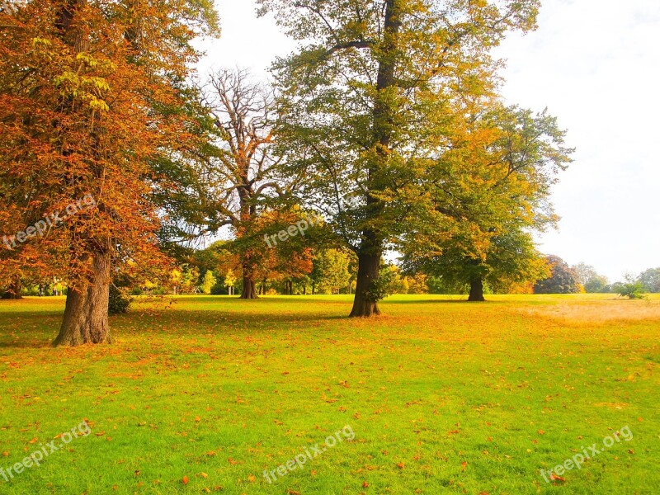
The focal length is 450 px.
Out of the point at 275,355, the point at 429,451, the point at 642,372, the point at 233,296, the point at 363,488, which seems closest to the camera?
the point at 363,488

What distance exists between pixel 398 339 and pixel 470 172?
904 cm

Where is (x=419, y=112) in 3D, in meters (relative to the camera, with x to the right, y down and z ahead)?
(3.62, -5.45, 18.03)

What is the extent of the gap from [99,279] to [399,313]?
597 inches

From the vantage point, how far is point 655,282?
74.3 meters

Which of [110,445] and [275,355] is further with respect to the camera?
[275,355]

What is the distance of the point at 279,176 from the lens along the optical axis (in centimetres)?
2084

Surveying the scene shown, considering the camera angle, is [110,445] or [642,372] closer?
[110,445]

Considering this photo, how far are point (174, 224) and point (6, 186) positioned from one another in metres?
10.5

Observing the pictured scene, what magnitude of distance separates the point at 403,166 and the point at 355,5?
26.5 feet

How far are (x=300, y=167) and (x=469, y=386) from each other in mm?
13020

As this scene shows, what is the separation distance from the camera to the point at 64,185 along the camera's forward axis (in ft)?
37.0

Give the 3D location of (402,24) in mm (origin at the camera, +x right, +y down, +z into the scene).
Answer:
(3201, -9895, 19781)

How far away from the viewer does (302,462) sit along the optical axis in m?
5.42

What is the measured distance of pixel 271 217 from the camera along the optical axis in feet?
70.9

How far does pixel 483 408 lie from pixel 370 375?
285cm

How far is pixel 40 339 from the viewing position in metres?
13.7

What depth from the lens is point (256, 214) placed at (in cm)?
2228

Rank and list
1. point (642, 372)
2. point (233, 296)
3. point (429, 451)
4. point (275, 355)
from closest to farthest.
point (429, 451) < point (642, 372) < point (275, 355) < point (233, 296)

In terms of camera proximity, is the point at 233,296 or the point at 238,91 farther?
the point at 233,296

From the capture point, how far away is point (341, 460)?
5.45m

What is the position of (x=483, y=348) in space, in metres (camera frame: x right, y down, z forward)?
(4.53, 2.98, 13.13)

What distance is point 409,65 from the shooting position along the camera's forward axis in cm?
1812
